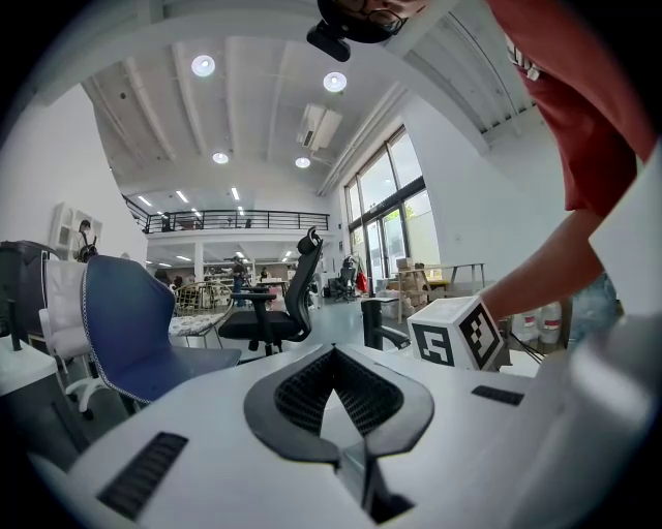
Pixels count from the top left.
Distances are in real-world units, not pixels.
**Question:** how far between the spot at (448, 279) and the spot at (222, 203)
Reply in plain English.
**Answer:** Roughly 627 cm in a straight line.

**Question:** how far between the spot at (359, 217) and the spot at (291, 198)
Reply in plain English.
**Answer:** Roughly 251 cm in a straight line.

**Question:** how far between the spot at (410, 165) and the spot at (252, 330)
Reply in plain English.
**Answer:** Roughly 400 cm in a straight line.

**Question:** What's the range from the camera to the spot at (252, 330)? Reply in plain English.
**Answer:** Its depth is about 77 cm.

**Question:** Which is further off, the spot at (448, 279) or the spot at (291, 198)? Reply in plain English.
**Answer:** the spot at (291, 198)

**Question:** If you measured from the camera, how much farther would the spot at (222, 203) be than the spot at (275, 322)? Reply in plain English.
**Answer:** My estimate is 343 cm.

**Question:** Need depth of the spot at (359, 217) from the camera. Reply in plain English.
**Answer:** That's 483 cm.

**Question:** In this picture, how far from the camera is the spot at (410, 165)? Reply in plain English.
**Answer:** 289 cm.

